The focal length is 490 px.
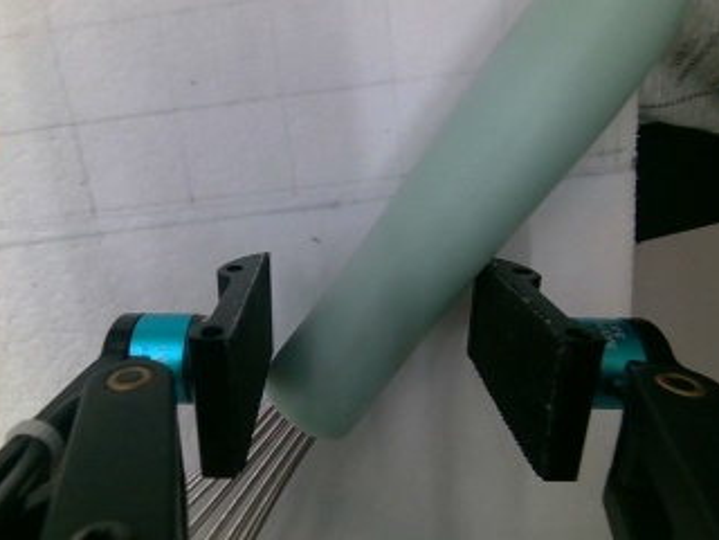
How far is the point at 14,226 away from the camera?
0.358ft

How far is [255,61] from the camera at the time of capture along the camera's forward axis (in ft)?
0.335

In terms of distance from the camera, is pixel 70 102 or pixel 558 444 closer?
pixel 558 444

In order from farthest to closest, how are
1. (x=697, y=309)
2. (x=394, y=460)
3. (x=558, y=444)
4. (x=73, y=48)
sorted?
(x=697, y=309), (x=394, y=460), (x=73, y=48), (x=558, y=444)

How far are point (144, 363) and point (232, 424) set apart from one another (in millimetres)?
15

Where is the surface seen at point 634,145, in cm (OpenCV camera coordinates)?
(6.0, -2.7, 11.0)

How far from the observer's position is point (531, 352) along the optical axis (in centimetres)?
7.4

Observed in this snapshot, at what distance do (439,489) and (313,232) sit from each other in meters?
0.075

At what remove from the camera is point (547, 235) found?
0.114 metres

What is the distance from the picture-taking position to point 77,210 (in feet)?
0.356

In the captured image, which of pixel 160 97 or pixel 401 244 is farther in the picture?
pixel 160 97

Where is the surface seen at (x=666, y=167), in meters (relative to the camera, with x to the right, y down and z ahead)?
(0.166, -0.056, 0.276)

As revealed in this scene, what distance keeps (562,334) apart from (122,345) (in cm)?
6.2

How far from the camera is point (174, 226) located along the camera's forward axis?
0.110m

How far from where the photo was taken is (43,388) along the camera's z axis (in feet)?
0.392

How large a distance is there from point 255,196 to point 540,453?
76mm

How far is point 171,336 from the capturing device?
71mm

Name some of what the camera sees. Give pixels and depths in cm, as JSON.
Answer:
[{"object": "mint-green handle", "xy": [457, 212], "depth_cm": 8.1}]
